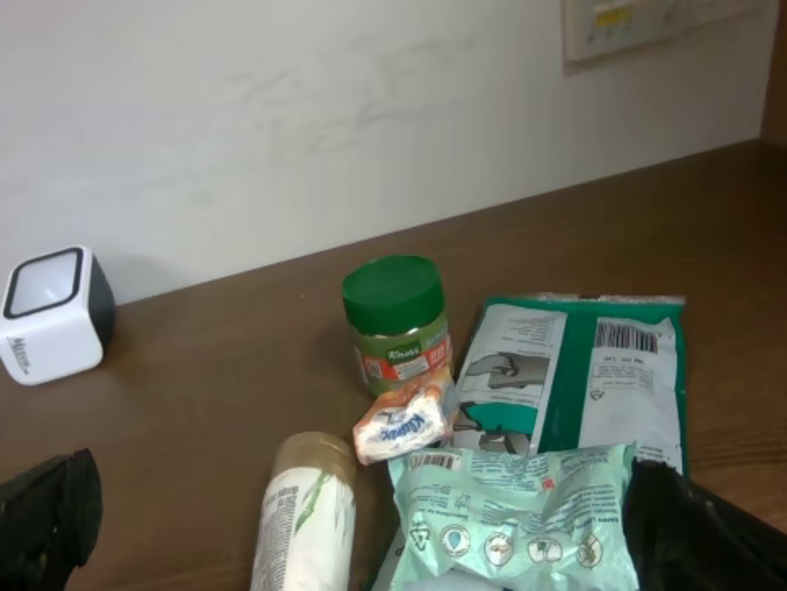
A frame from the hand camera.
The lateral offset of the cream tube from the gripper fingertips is 0.019 m to the left.
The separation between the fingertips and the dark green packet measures 0.284 m.
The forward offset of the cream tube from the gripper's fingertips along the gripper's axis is 0.107 m.
